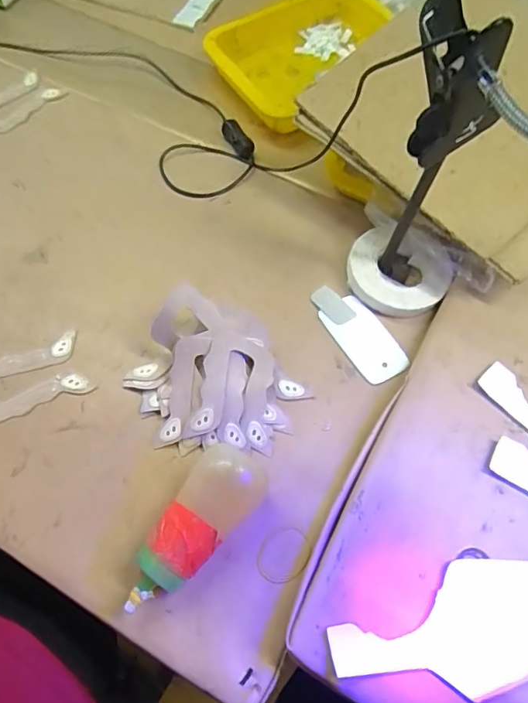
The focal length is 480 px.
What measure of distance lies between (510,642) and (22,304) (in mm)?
550

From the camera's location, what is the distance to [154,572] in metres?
0.366

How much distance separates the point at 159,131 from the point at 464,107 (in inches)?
15.54

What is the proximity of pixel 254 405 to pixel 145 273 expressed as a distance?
0.671ft

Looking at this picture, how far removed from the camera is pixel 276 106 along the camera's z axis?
0.707m

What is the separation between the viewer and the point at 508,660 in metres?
0.364

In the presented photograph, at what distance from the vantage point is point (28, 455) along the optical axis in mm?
430

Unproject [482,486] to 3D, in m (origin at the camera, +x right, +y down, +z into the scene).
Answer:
(0.186, 0.121, 0.434)

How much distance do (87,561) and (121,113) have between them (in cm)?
57.0

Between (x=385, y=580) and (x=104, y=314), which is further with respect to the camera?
(x=104, y=314)

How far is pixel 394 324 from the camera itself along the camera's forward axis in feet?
1.784

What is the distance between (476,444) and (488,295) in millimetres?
164

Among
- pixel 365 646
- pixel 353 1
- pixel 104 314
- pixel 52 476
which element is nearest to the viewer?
pixel 365 646

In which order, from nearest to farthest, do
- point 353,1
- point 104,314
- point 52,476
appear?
point 52,476, point 104,314, point 353,1

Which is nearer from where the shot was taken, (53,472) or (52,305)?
(53,472)

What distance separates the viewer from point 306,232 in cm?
59.8

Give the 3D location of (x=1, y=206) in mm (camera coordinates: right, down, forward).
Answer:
(-314, -169, 565)

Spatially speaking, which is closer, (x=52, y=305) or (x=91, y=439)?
(x=91, y=439)

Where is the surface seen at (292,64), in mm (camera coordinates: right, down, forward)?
(31, -385, 729)

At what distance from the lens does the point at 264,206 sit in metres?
0.615

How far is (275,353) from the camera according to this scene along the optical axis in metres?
0.524

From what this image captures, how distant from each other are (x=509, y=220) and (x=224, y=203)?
30.3cm

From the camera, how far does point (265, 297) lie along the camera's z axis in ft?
1.830
